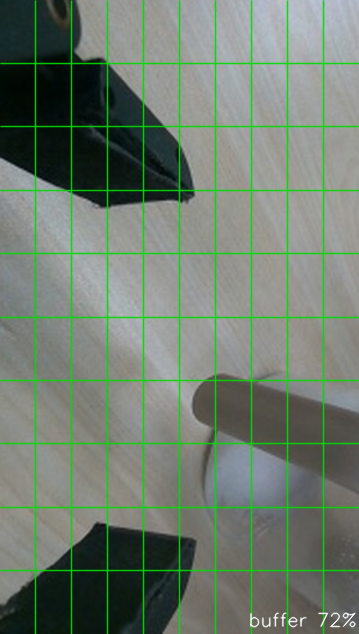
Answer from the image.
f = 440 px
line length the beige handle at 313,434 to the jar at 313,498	1.5 inches.
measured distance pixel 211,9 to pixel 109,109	5.2 inches.
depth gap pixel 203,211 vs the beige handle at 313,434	2.4 inches.
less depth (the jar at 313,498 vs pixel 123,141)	Pixel 123,141.
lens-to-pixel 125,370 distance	6.1 inches.
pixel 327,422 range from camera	4.2 inches.
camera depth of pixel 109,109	2.5 inches.
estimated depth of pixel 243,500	6.2 inches.
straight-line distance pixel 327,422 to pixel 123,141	3.1 inches.
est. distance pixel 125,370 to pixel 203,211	2.6 inches.
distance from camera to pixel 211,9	6.4 inches.
